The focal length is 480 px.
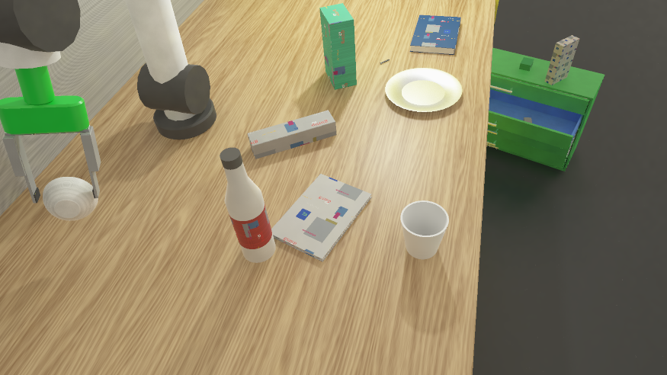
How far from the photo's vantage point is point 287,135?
1013 mm

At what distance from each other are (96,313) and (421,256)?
55.2 cm

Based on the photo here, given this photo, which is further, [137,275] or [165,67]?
[165,67]

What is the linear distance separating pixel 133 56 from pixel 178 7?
27.1cm

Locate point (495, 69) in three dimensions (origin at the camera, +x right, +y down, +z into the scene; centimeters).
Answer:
(71.6, -51.9, 210.1)

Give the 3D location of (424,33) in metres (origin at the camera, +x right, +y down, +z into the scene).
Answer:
(0.248, -0.419, 1.301)

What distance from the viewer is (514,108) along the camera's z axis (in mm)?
2153

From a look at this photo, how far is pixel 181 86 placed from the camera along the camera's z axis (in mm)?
1004

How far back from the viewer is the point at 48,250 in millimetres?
890

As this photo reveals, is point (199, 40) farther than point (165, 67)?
Yes

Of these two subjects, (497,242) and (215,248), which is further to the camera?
(497,242)

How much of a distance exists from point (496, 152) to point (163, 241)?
184.0 centimetres

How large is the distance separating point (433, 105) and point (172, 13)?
0.593m

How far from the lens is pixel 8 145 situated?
0.725 m

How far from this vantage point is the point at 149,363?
0.721 metres

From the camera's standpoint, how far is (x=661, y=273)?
5.926 ft

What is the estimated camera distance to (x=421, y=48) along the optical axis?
1265 millimetres
